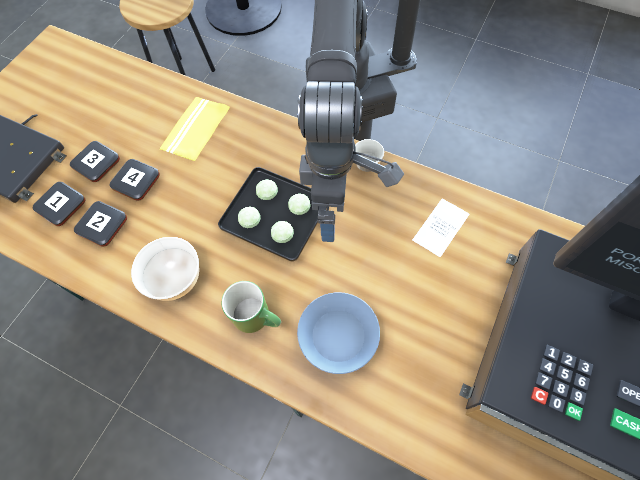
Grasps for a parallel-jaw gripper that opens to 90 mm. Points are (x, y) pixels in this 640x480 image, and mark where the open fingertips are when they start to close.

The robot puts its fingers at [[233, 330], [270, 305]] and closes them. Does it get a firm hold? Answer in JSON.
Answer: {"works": true}

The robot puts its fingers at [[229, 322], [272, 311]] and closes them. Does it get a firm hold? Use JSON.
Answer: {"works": true}

